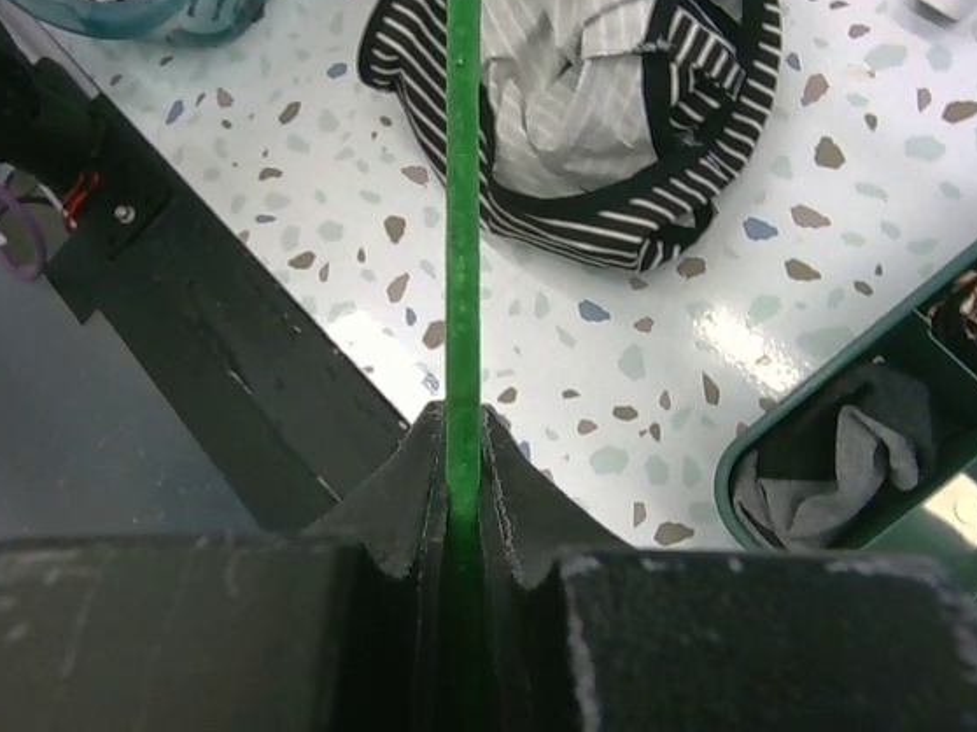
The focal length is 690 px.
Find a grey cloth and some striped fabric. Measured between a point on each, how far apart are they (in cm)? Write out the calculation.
Grey cloth: pixel (808, 482), depth ~ 29.6 cm
Striped fabric: pixel (694, 111), depth ~ 33.6 cm
Gap in the image plane ~ 17.6 cm
Depth gap = 33.6 - 29.6 = 4.0 cm
Distance = sqrt(gap in the image plane**2 + depth gap**2) = sqrt(17.6**2 + 4.0**2) = 18.0 cm
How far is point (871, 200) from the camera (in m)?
0.371
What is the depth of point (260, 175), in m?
0.492
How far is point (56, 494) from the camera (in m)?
0.482
